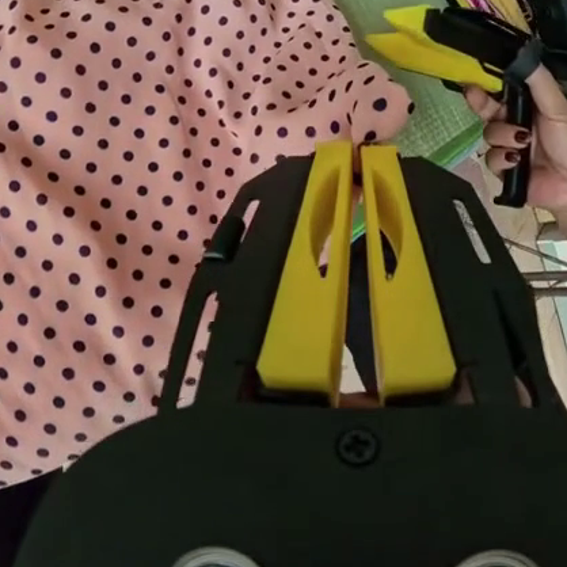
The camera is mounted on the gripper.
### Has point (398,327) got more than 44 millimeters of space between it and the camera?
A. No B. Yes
B

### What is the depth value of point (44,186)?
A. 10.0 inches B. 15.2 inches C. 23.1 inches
A

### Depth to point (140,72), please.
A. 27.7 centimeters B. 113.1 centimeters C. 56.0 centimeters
A

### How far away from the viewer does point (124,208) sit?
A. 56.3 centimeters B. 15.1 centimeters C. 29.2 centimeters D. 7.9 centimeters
C

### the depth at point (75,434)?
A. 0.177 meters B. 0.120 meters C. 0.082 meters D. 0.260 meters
D

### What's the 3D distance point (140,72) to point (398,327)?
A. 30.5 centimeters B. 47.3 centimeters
A

